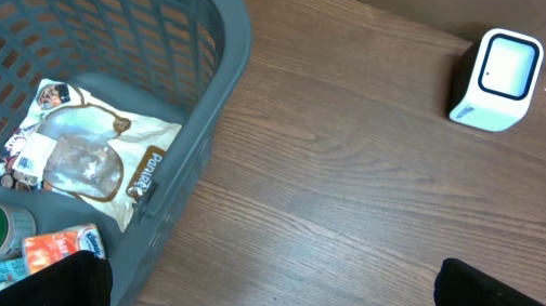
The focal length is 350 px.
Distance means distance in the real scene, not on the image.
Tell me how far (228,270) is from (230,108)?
0.752 ft

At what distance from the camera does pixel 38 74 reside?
42.7 centimetres

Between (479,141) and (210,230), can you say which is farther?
(479,141)

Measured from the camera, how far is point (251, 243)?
0.475 m

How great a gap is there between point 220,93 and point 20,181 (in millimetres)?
343

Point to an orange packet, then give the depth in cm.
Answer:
(63, 244), 38.6 cm

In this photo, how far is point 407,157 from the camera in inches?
20.64

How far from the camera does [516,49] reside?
488 mm

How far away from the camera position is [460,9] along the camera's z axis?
0.550m

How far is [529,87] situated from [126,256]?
21.64 inches

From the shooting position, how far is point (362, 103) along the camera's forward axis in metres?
0.542

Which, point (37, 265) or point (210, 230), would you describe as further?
point (210, 230)

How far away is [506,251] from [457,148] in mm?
158

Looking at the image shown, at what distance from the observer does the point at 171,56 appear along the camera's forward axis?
35.1 cm

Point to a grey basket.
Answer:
(213,17)

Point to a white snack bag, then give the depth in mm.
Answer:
(89, 158), 426 mm

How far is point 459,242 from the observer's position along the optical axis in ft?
1.630

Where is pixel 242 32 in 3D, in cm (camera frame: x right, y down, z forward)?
(-2.1, -8.1, 23.5)

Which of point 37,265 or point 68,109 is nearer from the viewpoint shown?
point 37,265

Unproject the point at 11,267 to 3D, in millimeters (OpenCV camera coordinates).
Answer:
(-293, 129, 388)
